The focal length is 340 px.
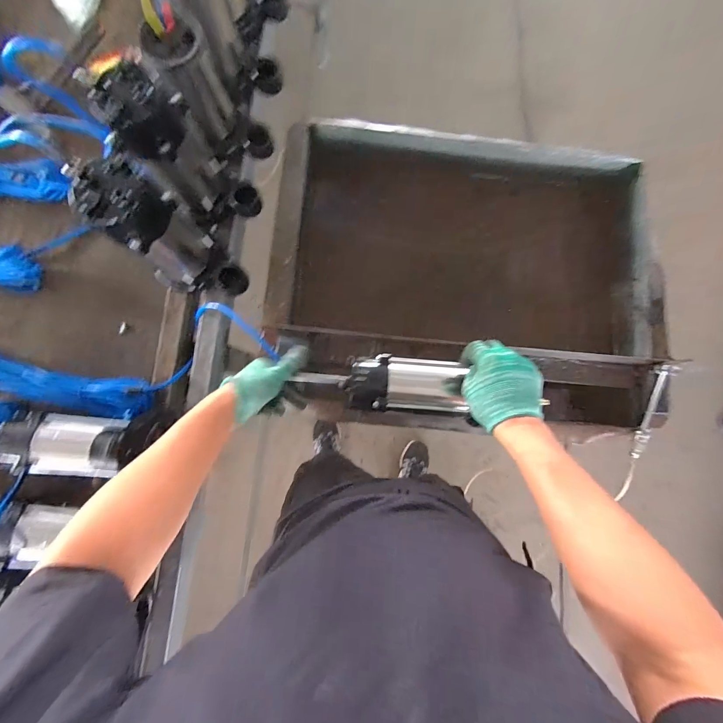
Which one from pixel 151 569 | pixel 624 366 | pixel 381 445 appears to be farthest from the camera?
pixel 381 445

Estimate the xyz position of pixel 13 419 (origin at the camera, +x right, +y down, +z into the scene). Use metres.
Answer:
(-0.555, 0.093, 0.550)

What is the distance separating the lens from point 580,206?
0.76 m

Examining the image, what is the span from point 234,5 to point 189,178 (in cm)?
39.1

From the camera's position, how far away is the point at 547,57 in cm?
192.2

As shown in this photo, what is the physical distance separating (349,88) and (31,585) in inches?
86.25

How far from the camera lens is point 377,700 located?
0.579 ft

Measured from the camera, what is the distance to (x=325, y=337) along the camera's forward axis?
63.3 centimetres

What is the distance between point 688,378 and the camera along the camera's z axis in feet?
5.12

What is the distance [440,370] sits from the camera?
20.75 inches

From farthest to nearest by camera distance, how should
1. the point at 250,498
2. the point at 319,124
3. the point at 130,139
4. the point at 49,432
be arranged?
the point at 250,498 → the point at 319,124 → the point at 49,432 → the point at 130,139

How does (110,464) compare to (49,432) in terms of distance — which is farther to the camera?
(49,432)

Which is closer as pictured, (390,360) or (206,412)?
(206,412)

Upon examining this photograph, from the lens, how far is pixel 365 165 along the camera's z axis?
77.0 centimetres

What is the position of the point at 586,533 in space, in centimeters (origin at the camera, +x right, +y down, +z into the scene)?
(22.0, 16.9, 33.8)

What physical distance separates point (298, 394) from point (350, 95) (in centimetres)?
189.9

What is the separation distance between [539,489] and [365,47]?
214.5 cm

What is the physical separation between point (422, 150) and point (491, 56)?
6.070ft

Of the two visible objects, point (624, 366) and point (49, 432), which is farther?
point (624, 366)

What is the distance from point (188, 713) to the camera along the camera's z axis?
17.8 cm

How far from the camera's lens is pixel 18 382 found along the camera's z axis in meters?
0.58

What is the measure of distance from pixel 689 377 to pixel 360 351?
1.76m

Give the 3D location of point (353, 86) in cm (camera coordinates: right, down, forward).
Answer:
(-4.2, -141.8, 177.7)
